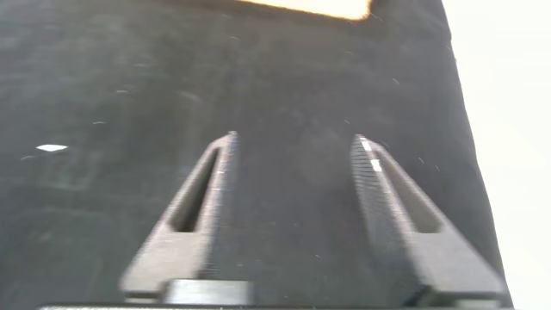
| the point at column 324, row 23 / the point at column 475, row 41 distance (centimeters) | 23.9 |
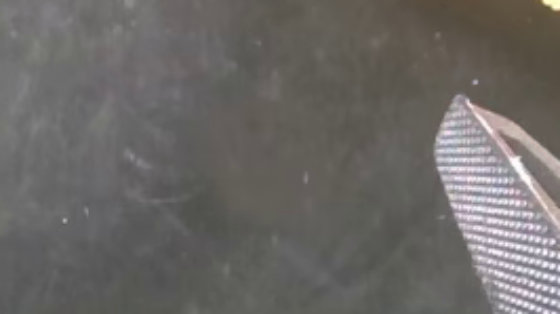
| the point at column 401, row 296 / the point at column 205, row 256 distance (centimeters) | 7.7 |
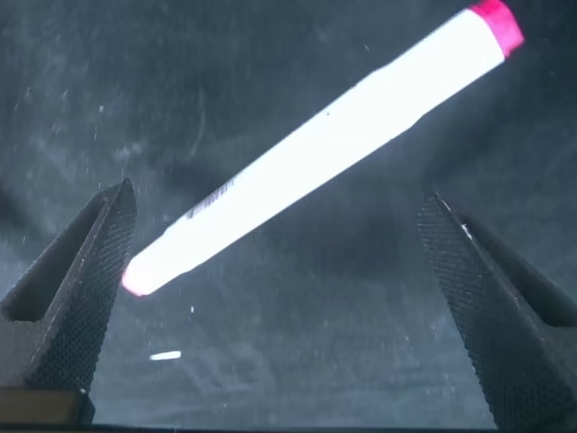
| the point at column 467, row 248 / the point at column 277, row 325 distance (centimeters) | 11.6 |
